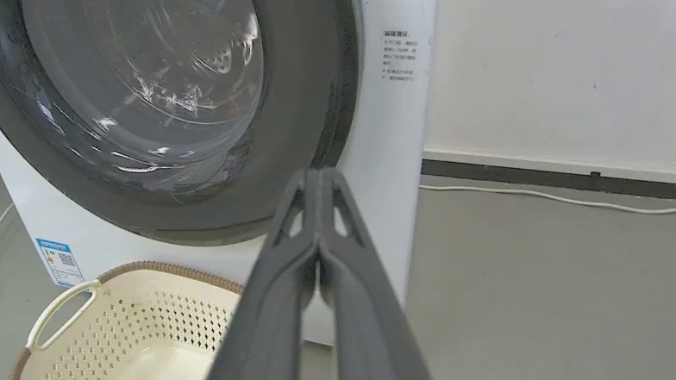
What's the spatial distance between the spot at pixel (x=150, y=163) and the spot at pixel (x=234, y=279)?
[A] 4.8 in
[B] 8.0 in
B
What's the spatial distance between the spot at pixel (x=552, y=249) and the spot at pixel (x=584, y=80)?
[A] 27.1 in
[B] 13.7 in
B
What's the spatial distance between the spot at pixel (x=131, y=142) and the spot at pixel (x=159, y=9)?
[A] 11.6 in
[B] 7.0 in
B
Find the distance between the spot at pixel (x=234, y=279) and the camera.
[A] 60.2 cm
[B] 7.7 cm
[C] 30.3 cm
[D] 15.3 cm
A
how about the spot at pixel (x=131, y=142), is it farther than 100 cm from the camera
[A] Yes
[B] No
B
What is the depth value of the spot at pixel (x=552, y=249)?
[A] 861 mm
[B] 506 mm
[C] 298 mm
A
